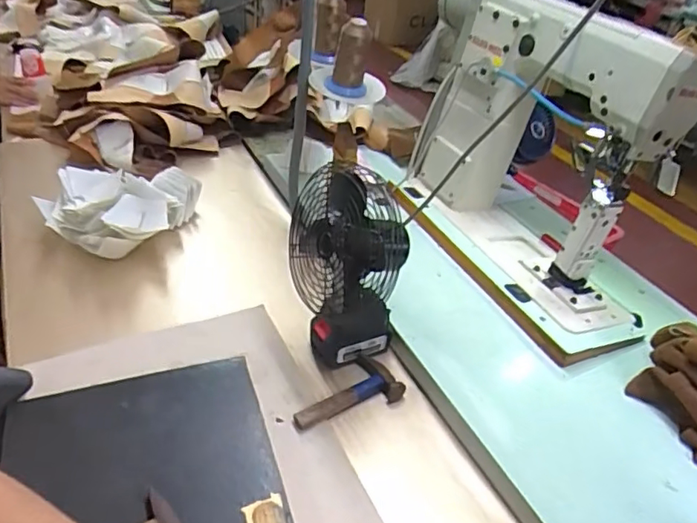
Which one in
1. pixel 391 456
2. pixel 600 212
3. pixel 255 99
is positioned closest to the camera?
pixel 391 456

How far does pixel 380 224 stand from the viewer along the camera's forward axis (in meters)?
0.734

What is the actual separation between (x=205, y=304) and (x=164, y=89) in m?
0.548

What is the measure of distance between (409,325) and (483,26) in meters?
0.575

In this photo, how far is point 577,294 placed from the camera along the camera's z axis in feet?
3.195

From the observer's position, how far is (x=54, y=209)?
1004 millimetres

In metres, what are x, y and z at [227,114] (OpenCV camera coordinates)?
(-0.284, -0.345, 1.333)

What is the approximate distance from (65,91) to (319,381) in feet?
3.262

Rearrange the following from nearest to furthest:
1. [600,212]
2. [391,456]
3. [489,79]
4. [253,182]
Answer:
[391,456], [600,212], [489,79], [253,182]

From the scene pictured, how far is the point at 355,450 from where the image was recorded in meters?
0.748

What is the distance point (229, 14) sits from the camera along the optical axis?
2033mm

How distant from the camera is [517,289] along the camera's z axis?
0.967m

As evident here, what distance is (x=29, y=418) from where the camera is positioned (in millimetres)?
706

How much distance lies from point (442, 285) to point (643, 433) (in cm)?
37.0

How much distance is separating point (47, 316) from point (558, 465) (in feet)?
2.772

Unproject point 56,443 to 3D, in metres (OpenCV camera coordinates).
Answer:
(-0.351, 0.219, 0.686)

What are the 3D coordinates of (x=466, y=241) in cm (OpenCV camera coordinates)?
(21.5, -3.6, 104.3)

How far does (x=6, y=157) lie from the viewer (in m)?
1.237

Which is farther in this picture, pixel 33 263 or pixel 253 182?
pixel 253 182

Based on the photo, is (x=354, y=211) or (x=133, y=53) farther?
(x=133, y=53)

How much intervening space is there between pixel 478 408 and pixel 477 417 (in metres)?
0.016

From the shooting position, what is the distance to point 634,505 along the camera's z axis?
0.687 m

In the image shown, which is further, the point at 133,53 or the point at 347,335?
the point at 133,53
